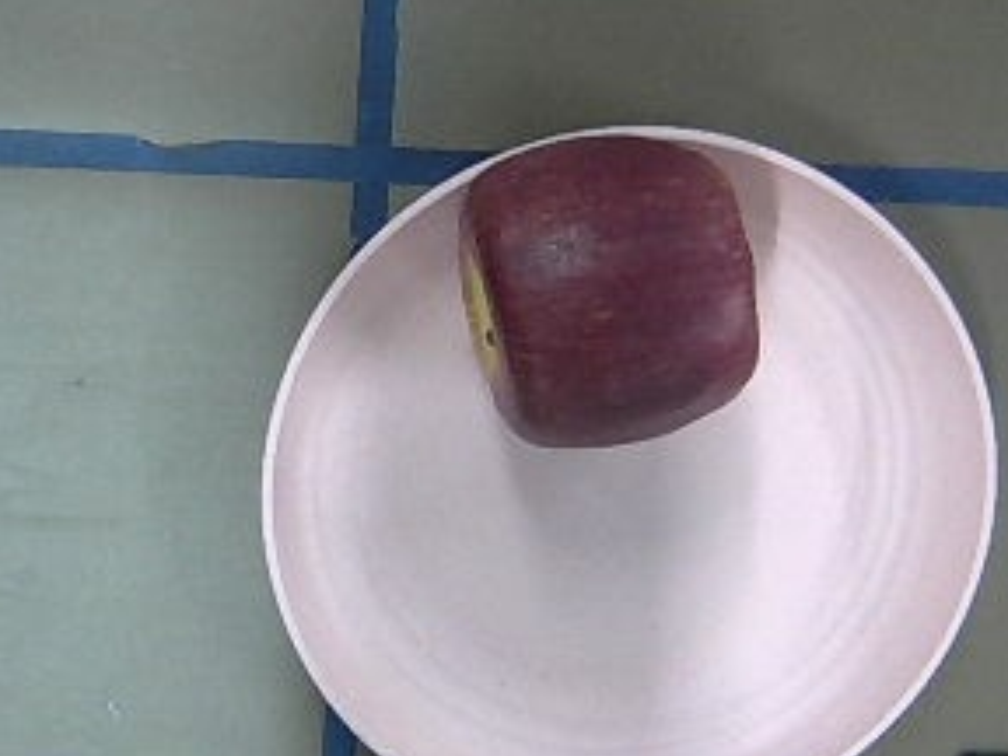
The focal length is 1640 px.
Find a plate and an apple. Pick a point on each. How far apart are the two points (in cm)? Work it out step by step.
Plate: at (610, 642), depth ≈ 47.3 cm
Apple: at (603, 239), depth ≈ 37.7 cm
Offset in the image plane ≈ 10.8 cm
Depth offset = 47.3 − 37.7 = 9.6 cm
Distance = √(offset in the image plane² + depth offset²) = √(10.8² + 9.6²) = 14.4 cm
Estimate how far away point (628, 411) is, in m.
0.389
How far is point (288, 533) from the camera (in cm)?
44.8
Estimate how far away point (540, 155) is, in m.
0.399
